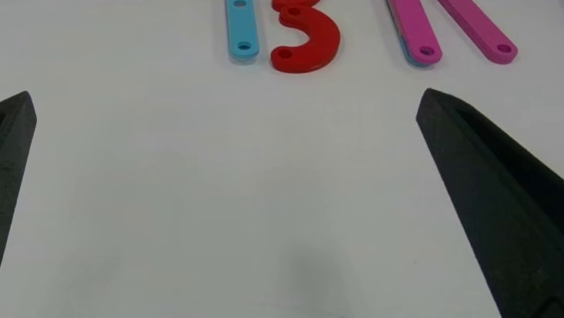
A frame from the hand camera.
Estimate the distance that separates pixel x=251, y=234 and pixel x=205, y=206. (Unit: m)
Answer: 0.028 m.
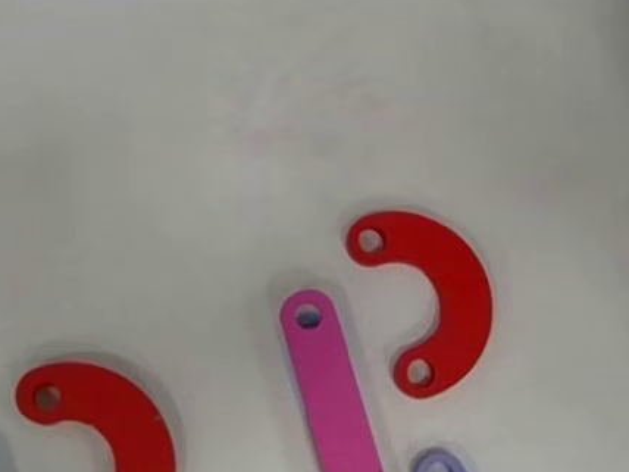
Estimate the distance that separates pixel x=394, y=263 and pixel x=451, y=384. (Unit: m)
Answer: 0.048 m.
